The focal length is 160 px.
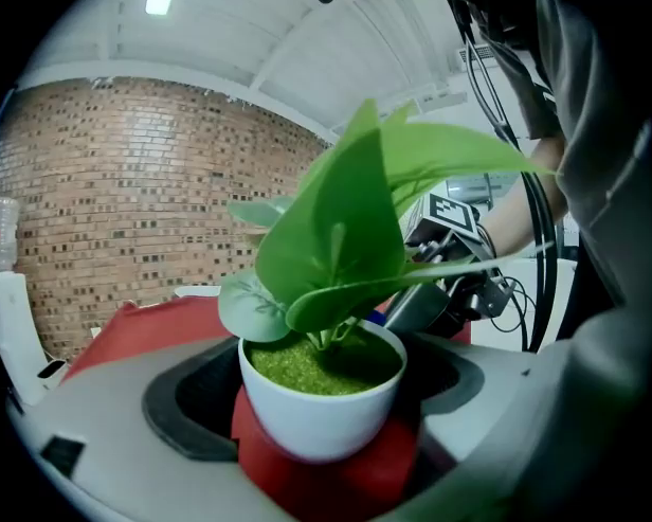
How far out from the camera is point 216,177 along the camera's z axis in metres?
1.237

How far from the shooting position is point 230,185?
4.399 ft

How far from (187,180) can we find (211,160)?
301 mm

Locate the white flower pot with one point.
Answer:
(311,417)

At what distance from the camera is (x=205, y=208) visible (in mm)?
1199

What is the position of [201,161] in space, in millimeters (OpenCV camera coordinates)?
(-1147, -906, 1114)

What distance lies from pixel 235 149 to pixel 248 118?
500mm

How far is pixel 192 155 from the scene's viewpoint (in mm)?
1038

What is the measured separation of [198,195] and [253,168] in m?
0.649

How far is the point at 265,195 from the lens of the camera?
162.7cm

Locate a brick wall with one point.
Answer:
(116, 201)

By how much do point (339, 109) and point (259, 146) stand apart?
1.675 meters

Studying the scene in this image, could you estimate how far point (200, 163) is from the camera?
1109 millimetres

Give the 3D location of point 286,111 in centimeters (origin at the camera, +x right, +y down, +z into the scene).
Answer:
(-56.5, -208.8, 171.9)

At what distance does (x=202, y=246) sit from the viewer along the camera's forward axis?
120.1 cm

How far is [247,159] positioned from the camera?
1437mm
